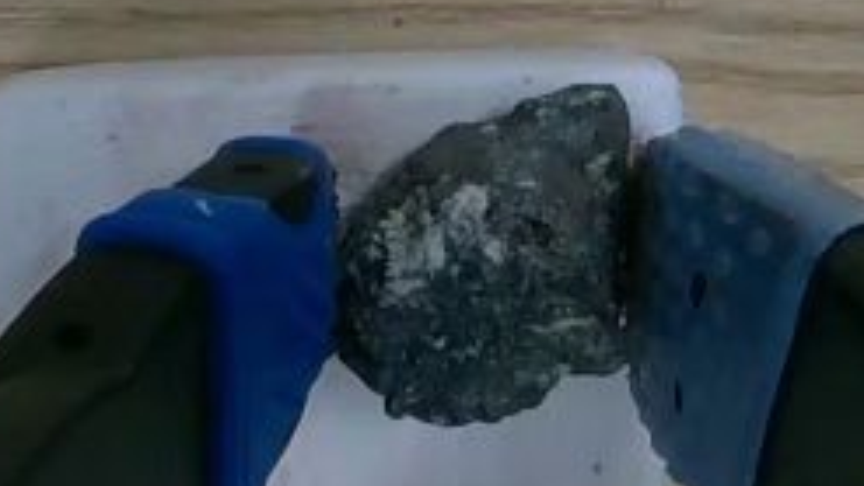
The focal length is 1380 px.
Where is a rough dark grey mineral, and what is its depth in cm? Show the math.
Location: (480, 256)
Endpoints: (341, 255), (620, 255)
Span in the image = 620 − 341 = 279 px
Actual span ≈ 2.7 cm
Distance = focal length × actual span / span in the image = 1380 × 2.7 / 279 = 13.4 cm
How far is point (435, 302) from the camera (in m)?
0.13
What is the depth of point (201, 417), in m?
0.11
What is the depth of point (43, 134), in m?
0.12
